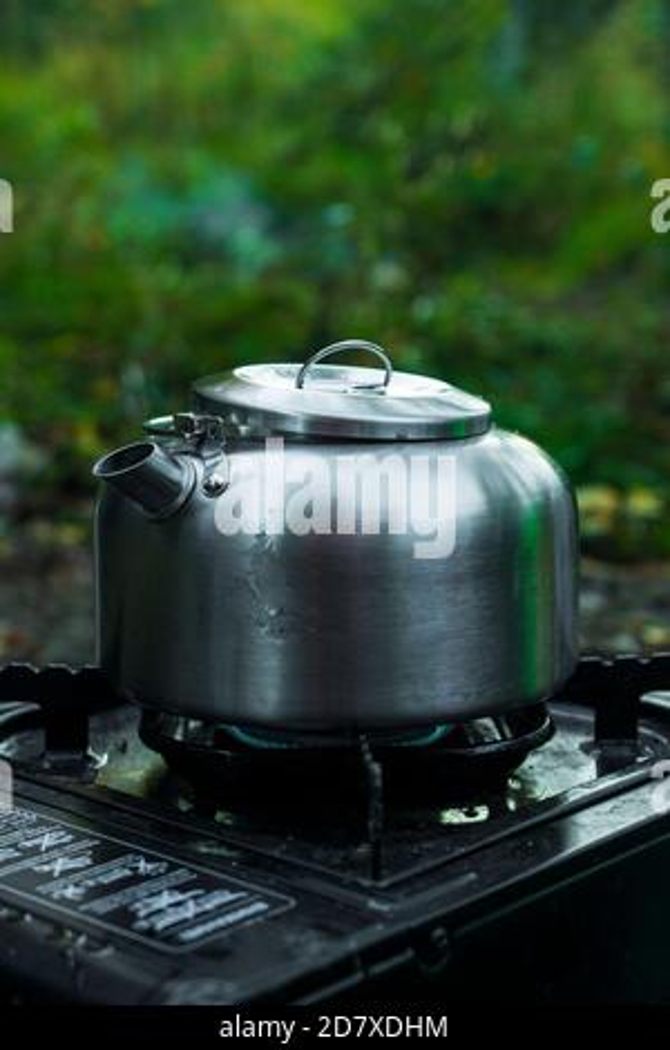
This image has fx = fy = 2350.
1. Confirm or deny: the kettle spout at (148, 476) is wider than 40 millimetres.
No
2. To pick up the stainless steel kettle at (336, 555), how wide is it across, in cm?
Approx. 15.4 centimetres
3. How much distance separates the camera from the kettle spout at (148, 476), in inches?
Approx. 30.3 inches
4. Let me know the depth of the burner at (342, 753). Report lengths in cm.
Approx. 79.3 centimetres
